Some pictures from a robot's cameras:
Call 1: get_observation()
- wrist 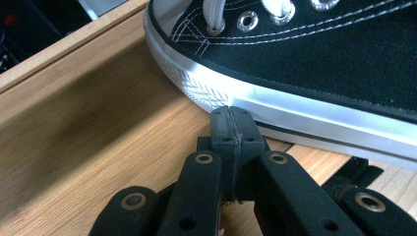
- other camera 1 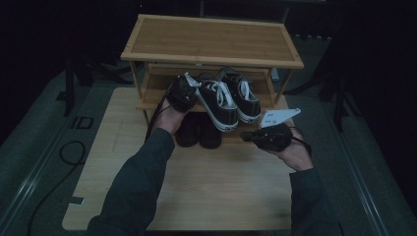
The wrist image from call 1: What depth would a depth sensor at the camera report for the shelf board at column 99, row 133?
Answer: 13.6 cm
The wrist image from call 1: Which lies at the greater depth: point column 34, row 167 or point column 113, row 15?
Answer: point column 113, row 15
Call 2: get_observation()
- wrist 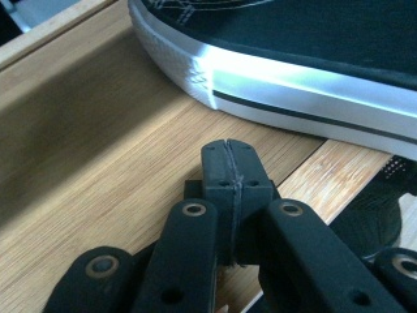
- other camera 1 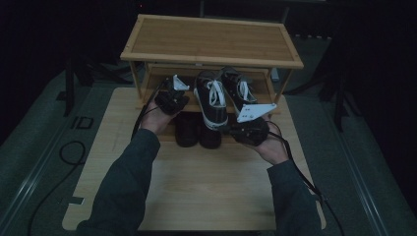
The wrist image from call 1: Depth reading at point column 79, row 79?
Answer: 16.6 cm
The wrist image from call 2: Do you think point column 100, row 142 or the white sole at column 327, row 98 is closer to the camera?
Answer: the white sole at column 327, row 98
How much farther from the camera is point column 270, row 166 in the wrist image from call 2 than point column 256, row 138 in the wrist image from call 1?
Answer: 2.6 cm
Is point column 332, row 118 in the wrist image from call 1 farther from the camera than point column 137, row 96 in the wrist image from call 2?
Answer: nope
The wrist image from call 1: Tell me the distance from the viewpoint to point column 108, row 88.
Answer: 15.5 cm
